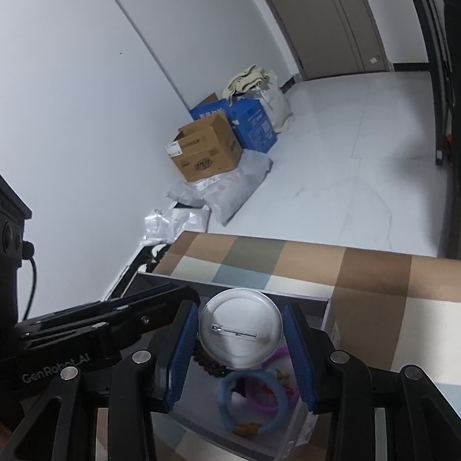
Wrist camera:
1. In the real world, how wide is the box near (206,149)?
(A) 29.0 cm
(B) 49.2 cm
(A)
